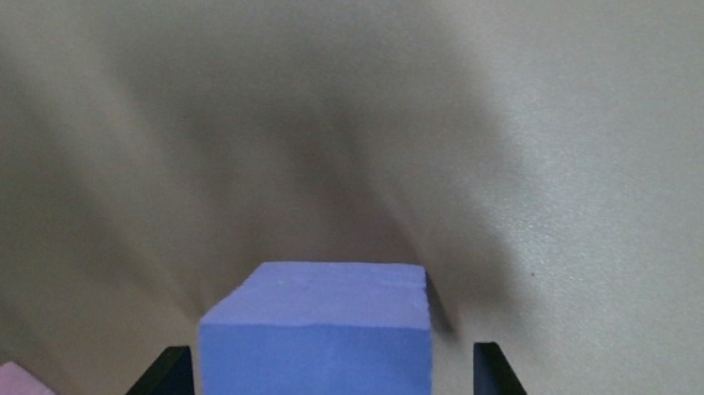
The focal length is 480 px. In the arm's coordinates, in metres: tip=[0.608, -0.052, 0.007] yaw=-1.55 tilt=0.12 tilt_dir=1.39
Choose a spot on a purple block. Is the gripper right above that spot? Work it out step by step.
Purple block: pixel (316, 366)
Where the gripper would land: (335, 350)
Offset right in the image: about 0.003 m
Offset up in the image: about 0.017 m, ignoring height (the point only appears below the landing spot because of the viewpoint)
Image right, in the arm's axes = (cos(yaw), sin(yaw)) = (cos(-1.55), sin(-1.55)) = (0.021, -1.000)
Image up, in the arm's axes = (-sin(yaw), cos(yaw)) = (1.000, 0.021)
Move = offset right * image right + offset up * image up = 0.003 * (0.021, -1.000) + 0.017 * (1.000, 0.021) = (0.017, -0.003) m
Target = tip + move = (0.608, -0.052) + (0.017, -0.003) = (0.625, -0.055) m
Distance to move = sqrt(0.017^2 + (-0.003)^2) = 0.017 m
Lined up (within 0.02 m)? 0.017 < 0.02, so yes
